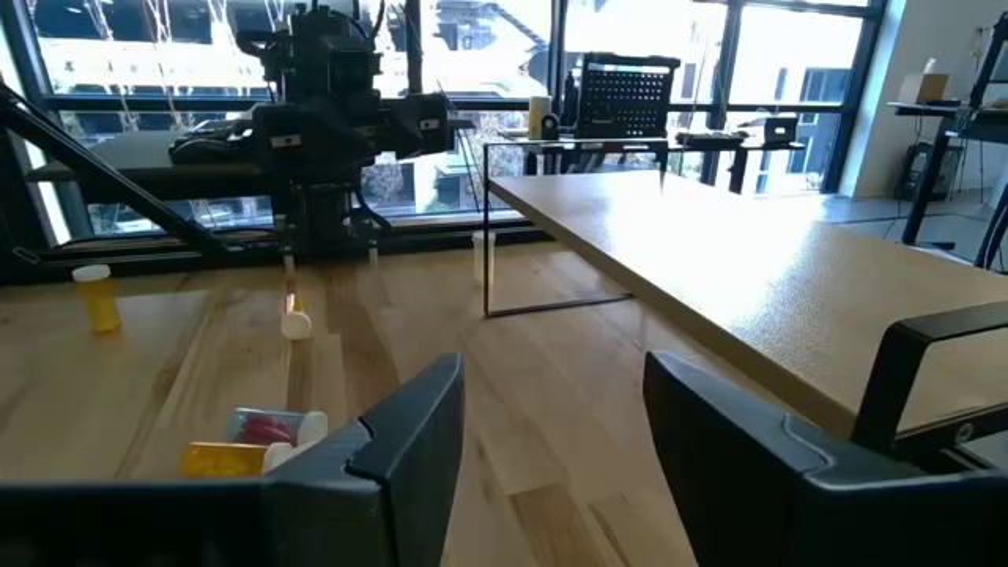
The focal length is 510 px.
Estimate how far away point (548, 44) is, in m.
3.358
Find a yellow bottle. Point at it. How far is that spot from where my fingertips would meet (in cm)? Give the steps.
Where the fingertips would meet: at (563, 370), depth ≈ 10.9 cm
Yellow bottle: at (96, 285), depth ≈ 47.2 cm
Ahead = object depth − fingertip depth = 47.2 − 10.9 = 36.3 cm
Right of the fingertips ≈ -40.1 cm
Down from the fingertips ≈ -1.6 cm
Total distance = √(ahead² + right² + down²) = √(36.3² + (-40.1)² + (-1.6)²) = 54.1 cm
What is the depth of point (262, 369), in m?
0.434
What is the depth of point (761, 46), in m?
3.890
